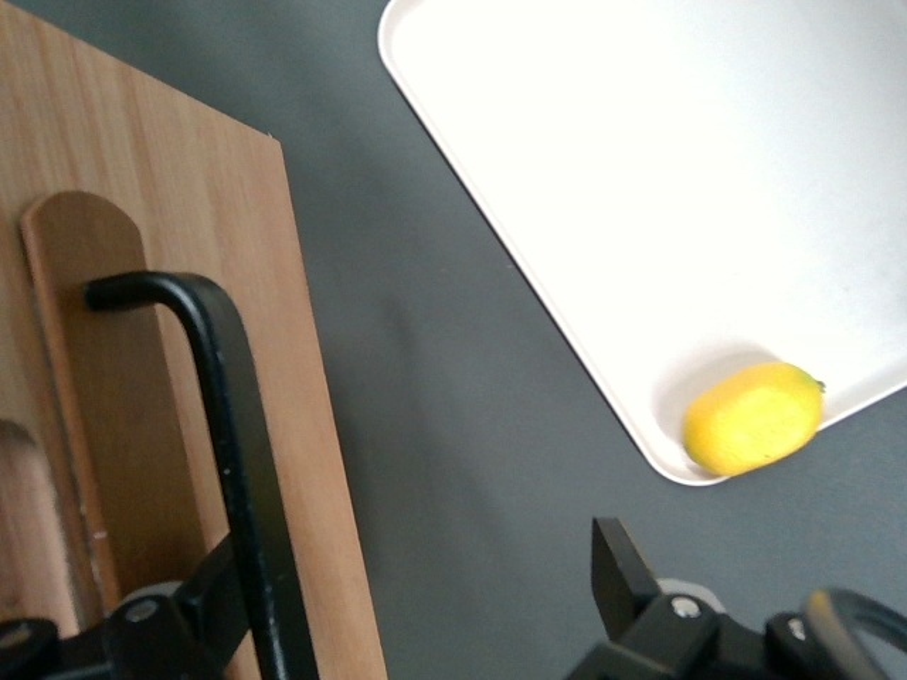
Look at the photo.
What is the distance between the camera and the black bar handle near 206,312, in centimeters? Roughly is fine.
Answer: roughly 12 cm
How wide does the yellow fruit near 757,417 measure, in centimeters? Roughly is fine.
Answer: roughly 5 cm
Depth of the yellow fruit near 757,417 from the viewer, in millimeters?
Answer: roughly 300 mm
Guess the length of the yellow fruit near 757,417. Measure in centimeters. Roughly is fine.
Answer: roughly 8 cm
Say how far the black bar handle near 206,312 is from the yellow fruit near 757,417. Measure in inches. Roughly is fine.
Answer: roughly 11 in
